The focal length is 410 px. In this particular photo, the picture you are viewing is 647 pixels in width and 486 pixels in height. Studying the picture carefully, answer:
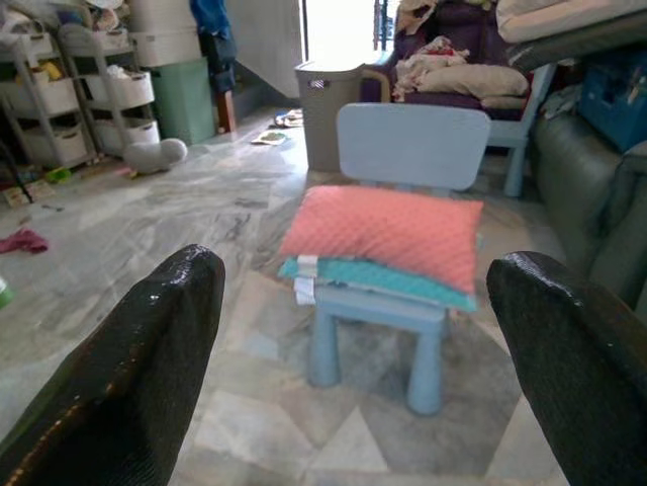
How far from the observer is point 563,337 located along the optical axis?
73 millimetres

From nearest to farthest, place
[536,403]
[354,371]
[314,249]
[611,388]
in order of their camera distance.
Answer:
[611,388] < [536,403] < [314,249] < [354,371]

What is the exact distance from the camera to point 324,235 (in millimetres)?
883

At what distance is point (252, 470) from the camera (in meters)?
0.886

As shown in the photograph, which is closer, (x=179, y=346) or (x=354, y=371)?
(x=179, y=346)

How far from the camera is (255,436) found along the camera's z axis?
0.951m

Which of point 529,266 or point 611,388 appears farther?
point 529,266

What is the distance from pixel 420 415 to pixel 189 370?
1010 millimetres

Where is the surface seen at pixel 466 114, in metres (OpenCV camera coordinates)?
(0.318, -0.275, 0.920)

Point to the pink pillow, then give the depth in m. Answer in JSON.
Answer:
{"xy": [384, 230], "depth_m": 0.846}

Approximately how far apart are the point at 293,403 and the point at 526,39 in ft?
4.100

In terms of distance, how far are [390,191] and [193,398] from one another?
906 millimetres

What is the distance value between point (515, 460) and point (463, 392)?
182mm

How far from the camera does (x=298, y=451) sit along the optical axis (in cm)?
91.9

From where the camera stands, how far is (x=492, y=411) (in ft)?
3.217

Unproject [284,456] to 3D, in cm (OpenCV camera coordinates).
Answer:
(-8.6, 47.9, 91.2)

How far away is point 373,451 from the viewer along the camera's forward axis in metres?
0.912

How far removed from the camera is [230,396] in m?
1.050
